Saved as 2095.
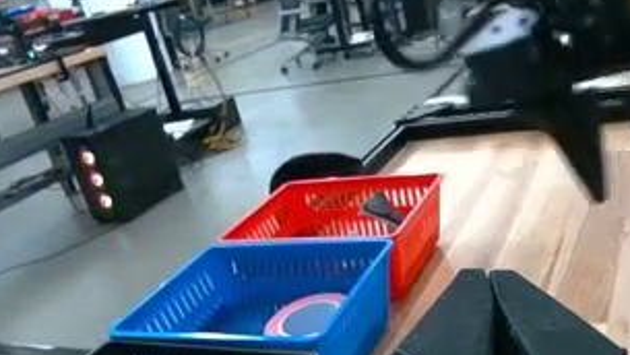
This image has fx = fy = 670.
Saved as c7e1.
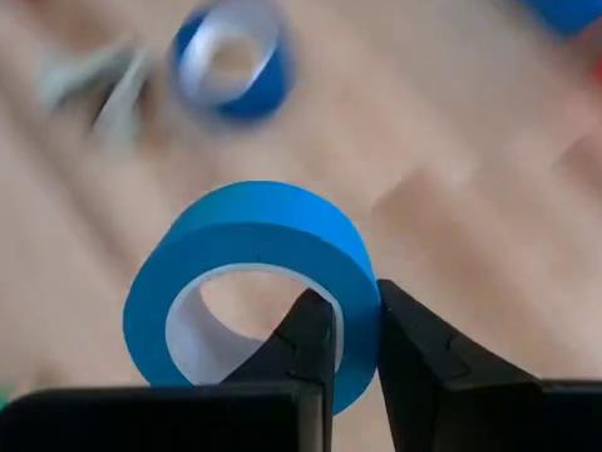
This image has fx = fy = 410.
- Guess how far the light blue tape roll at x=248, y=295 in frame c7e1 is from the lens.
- About 8.6 inches
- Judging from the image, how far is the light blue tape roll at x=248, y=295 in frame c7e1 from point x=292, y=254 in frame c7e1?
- About 5.5 inches
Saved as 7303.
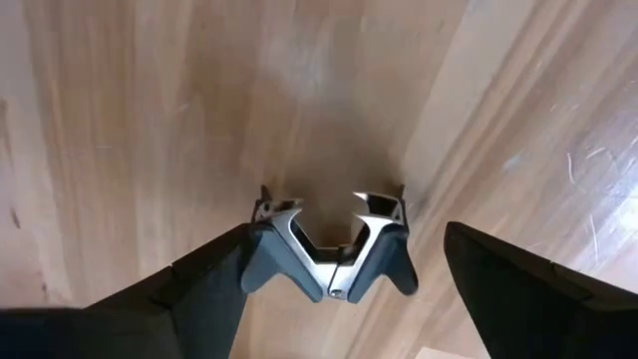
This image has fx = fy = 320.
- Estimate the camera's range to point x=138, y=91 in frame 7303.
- About 4.2 inches
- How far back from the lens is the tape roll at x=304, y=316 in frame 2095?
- About 17.6 inches
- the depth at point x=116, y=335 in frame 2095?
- About 16.4 inches
